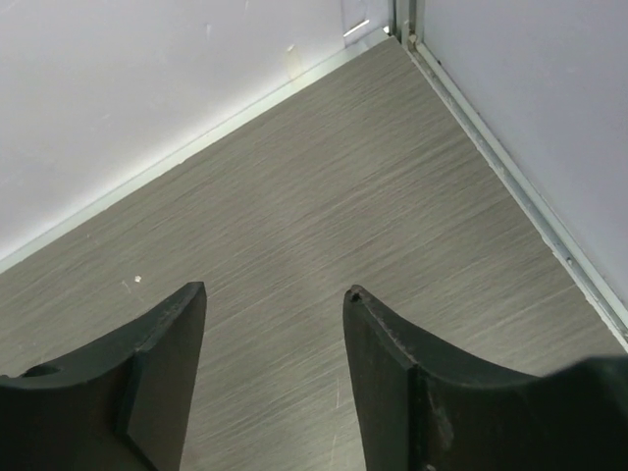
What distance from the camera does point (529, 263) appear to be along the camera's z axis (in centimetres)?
40.5

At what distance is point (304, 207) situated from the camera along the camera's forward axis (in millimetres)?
460

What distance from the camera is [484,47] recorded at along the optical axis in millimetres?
396

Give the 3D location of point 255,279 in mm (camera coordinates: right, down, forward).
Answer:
(-63, 47, 451)

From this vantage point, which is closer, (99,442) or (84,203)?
(99,442)

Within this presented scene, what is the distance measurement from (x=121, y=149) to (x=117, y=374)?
466 millimetres

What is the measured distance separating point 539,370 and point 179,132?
1.458ft

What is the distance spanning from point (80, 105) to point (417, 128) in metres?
0.342

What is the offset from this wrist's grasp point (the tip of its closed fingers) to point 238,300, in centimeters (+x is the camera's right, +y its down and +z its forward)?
(-6.5, 5.0, 30.0)

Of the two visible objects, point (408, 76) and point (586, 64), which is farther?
point (408, 76)

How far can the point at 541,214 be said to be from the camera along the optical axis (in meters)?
0.430

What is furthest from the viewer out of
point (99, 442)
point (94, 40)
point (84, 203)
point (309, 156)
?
point (84, 203)

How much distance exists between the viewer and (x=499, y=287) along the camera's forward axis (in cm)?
40.4

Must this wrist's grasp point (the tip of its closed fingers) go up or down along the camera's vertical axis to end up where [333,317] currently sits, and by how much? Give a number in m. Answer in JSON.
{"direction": "down", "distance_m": 0.062}

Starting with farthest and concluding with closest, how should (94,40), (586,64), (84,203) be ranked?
(84,203)
(94,40)
(586,64)

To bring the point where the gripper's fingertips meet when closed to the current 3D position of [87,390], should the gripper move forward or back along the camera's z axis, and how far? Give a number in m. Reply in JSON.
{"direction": "back", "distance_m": 0.092}

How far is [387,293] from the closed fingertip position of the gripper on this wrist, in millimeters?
289

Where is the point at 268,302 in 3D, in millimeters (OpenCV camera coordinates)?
(-48, 70, 442)

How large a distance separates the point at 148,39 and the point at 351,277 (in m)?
0.295

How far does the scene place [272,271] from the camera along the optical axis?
449 mm

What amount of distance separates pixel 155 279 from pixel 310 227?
0.618ft

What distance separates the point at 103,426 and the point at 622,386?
0.213ft

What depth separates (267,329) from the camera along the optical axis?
43.6 centimetres

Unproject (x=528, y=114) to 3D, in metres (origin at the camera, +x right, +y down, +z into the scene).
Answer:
(0.187, -0.106, 0.386)

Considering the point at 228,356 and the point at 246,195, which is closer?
the point at 228,356

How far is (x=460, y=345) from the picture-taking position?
398 millimetres

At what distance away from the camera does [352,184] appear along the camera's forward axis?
455 millimetres
